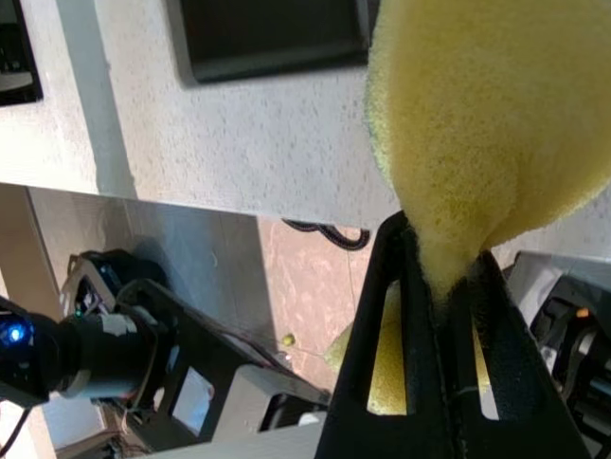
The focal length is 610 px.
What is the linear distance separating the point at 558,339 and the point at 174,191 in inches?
29.76

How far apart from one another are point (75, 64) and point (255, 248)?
142.4cm

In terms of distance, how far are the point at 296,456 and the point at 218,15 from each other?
362 mm

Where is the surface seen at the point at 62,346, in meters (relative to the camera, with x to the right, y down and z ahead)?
(-0.224, 0.110, 0.586)

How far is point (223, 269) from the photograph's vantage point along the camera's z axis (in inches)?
87.62

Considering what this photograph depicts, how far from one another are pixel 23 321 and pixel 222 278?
1.694 m

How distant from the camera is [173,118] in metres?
0.539

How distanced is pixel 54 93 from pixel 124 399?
1.130 feet

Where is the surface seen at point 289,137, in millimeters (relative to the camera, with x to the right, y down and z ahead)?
(-11, -63, 429)

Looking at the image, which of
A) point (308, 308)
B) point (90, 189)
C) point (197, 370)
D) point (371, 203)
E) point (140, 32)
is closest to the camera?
point (371, 203)

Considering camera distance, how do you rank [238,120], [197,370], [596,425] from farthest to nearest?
1. [596,425]
2. [197,370]
3. [238,120]

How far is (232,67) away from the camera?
1.796 feet

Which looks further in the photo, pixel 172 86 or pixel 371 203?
pixel 172 86

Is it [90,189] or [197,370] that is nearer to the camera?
[197,370]

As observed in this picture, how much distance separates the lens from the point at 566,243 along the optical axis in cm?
29.1

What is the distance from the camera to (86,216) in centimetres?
300.2

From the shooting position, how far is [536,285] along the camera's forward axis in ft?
3.325

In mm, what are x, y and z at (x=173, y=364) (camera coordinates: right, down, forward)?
(-136, 141, 645)

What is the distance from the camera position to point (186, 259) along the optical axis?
239.8cm

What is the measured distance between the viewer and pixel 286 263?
195.0 centimetres

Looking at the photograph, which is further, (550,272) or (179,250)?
(179,250)

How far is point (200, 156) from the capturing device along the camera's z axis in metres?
0.523

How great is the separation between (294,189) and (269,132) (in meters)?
0.044
